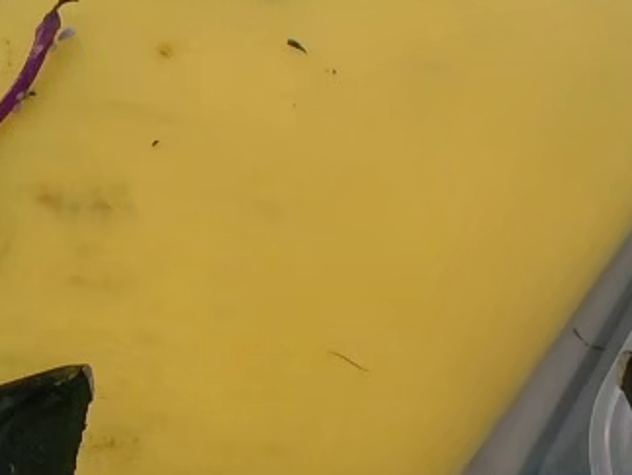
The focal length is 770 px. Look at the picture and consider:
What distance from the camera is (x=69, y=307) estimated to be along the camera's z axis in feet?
0.506

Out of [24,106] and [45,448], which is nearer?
[45,448]

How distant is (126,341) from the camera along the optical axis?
0.152 m

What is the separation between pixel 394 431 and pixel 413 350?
1.9 cm

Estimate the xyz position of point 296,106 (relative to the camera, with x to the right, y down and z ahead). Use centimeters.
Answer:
(-0.5, -3.2, 19.4)

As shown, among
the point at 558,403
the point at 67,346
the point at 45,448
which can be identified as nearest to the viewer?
the point at 45,448

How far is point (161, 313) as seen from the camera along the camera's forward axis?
0.515 feet

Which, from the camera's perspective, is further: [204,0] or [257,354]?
[204,0]

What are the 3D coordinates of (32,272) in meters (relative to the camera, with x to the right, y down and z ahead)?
(-0.058, 0.007, 0.157)

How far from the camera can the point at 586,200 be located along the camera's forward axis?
19.8 centimetres

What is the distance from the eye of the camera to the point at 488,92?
0.209 meters

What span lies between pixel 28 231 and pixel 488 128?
116 millimetres

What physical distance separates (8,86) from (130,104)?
28mm

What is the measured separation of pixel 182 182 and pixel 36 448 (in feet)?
0.330

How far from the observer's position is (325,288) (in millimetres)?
168

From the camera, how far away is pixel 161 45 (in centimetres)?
19.6

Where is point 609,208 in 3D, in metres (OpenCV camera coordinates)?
(0.075, -0.007, 0.199)

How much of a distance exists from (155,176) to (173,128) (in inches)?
0.58

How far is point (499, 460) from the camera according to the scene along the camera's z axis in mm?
178

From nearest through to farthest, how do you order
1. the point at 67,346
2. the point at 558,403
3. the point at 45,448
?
the point at 45,448 < the point at 67,346 < the point at 558,403

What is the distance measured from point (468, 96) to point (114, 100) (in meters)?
0.091

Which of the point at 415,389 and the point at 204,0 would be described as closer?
the point at 415,389

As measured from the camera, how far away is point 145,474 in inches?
5.45
